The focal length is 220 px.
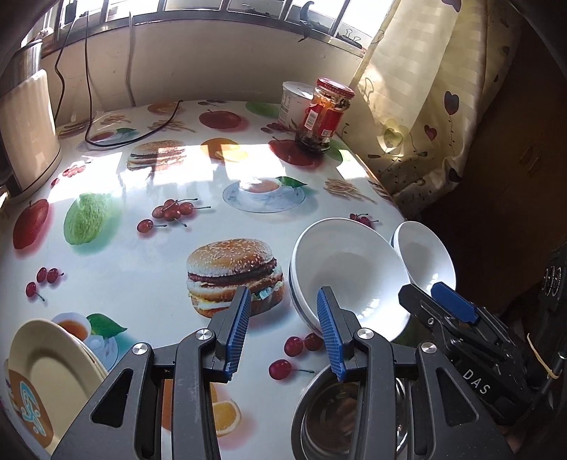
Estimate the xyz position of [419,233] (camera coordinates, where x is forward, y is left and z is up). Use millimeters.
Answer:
(243, -179, 6)

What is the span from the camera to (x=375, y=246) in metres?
0.19

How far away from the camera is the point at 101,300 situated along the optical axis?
0.473 feet

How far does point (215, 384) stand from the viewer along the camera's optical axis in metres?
0.14

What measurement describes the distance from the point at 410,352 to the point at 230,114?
1.516 ft

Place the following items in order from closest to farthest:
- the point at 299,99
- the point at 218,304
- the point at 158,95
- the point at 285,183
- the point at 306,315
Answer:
the point at 306,315 → the point at 218,304 → the point at 285,183 → the point at 299,99 → the point at 158,95

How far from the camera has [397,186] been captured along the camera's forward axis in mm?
515

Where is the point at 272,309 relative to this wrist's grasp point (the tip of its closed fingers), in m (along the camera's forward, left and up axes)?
(0.065, 0.008, -0.032)

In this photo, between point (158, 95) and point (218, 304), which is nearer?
point (218, 304)

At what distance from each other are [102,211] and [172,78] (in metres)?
0.37

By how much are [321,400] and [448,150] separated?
0.65m

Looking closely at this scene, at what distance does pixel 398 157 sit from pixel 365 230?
1.371ft

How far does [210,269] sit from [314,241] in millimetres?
102

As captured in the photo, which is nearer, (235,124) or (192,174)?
(192,174)

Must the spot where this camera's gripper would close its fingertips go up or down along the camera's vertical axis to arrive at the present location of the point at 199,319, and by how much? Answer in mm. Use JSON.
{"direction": "down", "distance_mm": 36}

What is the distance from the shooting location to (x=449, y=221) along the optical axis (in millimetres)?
745

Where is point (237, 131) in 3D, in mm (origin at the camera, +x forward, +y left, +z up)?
(350, 80, 190)

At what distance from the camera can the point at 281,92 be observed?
1.545 ft

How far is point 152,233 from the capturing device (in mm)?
199

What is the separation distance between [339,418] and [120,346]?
0.21 meters

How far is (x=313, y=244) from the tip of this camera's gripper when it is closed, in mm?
56

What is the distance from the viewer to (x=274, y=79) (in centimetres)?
43.8

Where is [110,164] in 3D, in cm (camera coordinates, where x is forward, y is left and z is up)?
(22.9, 24.8, 10.6)

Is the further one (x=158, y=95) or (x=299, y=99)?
(x=158, y=95)

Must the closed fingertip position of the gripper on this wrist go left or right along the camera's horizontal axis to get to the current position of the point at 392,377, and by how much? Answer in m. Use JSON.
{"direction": "right", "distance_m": 0.035}

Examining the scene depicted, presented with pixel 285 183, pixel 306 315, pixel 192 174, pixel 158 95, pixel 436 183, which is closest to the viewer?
pixel 306 315

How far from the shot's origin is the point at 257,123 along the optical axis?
1.267 ft
